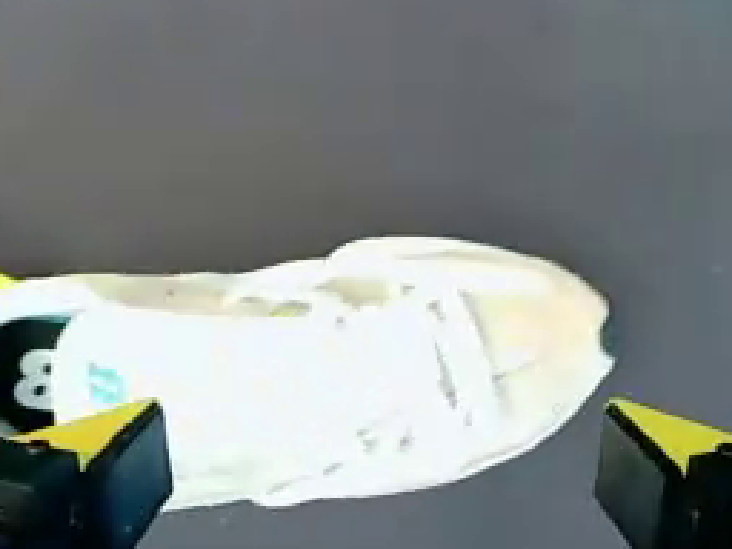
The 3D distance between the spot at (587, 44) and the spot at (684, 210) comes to 102 millimetres.
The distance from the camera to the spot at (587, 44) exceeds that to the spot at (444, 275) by 68 millimetres.
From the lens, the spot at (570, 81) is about 285 millimetres away.
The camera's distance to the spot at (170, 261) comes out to 280 millimetres.
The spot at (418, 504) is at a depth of 277 millimetres.
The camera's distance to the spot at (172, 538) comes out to 275 millimetres.
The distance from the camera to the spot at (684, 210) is 284 millimetres.
